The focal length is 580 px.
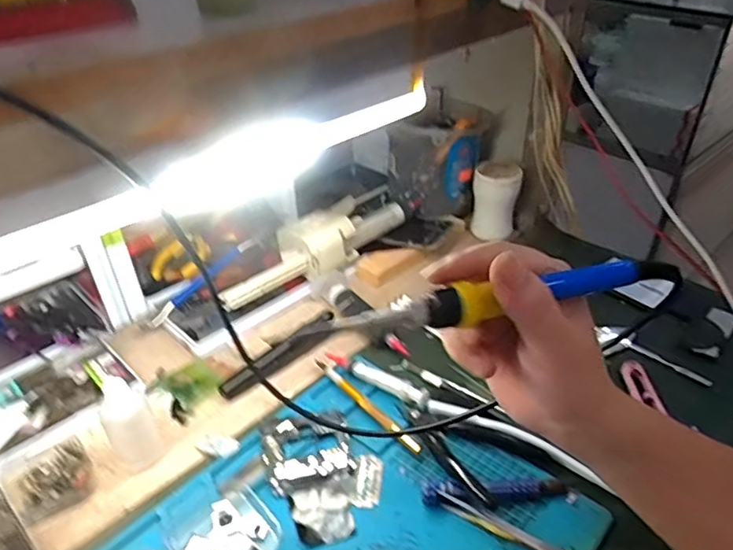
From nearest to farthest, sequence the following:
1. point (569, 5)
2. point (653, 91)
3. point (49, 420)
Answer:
1. point (49, 420)
2. point (569, 5)
3. point (653, 91)

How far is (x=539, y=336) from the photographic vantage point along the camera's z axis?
0.269 metres

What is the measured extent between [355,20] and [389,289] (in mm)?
303

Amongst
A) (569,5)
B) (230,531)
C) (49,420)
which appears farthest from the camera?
(569,5)

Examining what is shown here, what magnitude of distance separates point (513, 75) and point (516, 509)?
0.496 m

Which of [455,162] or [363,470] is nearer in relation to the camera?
[363,470]

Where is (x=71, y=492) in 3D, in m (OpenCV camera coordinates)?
(-0.216, 0.159, 0.424)

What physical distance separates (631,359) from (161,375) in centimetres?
42.5

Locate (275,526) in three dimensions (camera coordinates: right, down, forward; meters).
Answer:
(-0.062, 0.173, 0.396)

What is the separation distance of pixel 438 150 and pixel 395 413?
0.319m

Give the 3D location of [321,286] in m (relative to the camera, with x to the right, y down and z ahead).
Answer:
(-0.047, 0.012, 0.608)

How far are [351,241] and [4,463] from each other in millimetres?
365

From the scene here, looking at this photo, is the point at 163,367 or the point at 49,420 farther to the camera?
the point at 163,367

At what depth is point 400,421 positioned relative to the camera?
0.464 meters

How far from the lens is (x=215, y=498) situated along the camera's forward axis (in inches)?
16.23

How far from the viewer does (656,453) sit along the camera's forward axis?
0.313m

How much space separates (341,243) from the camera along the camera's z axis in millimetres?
601

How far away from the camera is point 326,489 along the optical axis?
1.382 ft

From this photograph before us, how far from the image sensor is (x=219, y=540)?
0.383 meters

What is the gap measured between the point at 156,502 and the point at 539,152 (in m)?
0.487

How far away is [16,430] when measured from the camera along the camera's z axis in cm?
47.4

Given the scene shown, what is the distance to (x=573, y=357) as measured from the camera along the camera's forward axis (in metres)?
0.279

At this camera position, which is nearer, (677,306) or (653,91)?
(677,306)
